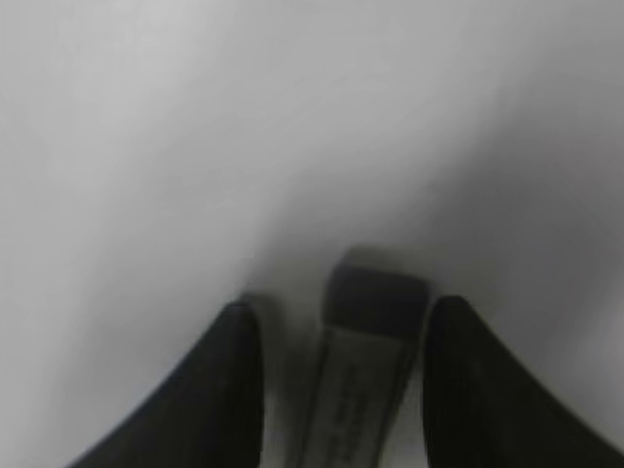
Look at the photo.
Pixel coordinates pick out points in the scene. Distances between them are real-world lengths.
Straight-line distance, the point at <608, 198> to the point at <32, 43>: 8.1 cm.
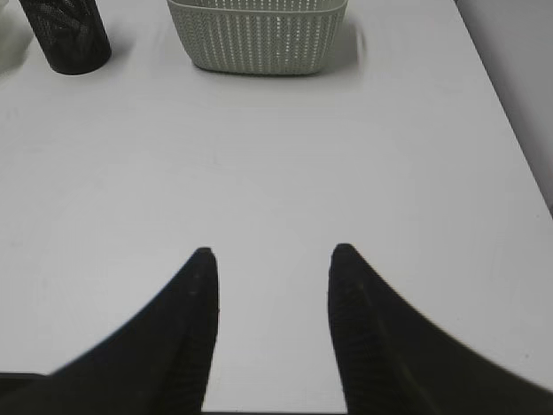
Straight-line distance, the point at <61, 319> to the point at <479, 261>: 33.7 cm.
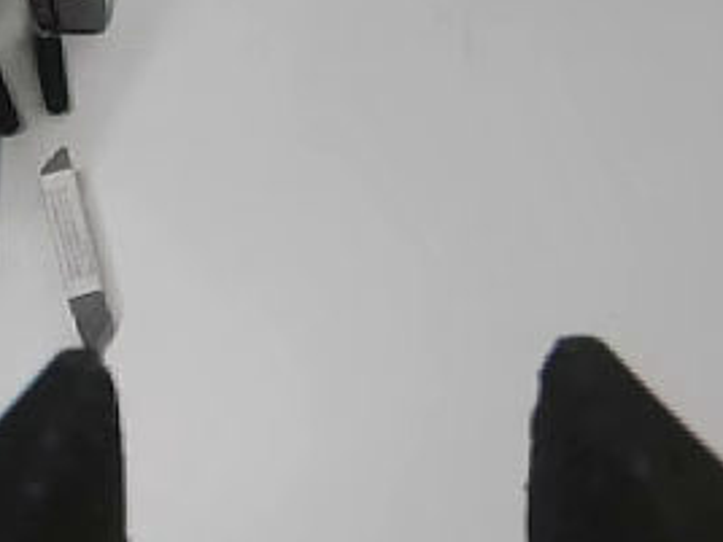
Straight-line distance, the point at <217, 403> to the point at <138, 395>: 2.1 cm.
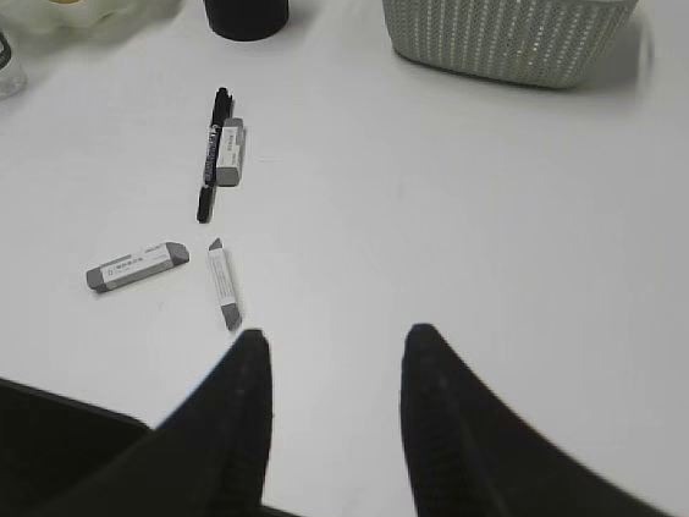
Straight-line distance, the point at <590, 506> to the point at <654, 58>: 53.6 cm.
